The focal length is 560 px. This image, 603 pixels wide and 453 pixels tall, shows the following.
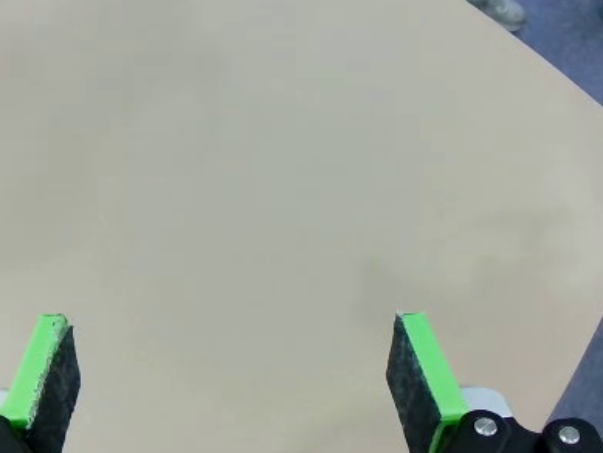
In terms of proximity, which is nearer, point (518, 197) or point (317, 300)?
point (317, 300)

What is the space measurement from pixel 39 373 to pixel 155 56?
0.401 meters

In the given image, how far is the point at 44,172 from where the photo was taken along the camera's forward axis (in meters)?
0.437

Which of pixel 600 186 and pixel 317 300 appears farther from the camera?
pixel 600 186

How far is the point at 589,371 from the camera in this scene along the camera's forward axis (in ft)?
4.492

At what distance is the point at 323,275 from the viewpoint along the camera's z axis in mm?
451

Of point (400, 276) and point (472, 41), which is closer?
point (400, 276)

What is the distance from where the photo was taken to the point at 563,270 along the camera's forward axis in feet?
1.571

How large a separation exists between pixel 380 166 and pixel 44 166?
0.288 metres

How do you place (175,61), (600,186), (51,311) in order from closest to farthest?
(51,311), (175,61), (600,186)

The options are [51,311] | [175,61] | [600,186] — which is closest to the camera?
[51,311]

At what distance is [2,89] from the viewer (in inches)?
17.18

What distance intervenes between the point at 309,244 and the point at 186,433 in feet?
0.595

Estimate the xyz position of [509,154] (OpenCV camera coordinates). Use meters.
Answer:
(0.193, -0.065, 0.493)

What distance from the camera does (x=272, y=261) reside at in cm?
44.8

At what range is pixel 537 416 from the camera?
0.451m

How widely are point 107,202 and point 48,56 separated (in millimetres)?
147

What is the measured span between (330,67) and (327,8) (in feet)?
0.205

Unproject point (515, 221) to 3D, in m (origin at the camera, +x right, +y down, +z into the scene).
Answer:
(0.193, -0.003, 0.481)

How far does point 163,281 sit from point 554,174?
1.205 feet

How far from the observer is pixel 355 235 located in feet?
1.511

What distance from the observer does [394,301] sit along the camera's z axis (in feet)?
1.491

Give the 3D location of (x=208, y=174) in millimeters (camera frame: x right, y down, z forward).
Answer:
(-76, -42, 454)
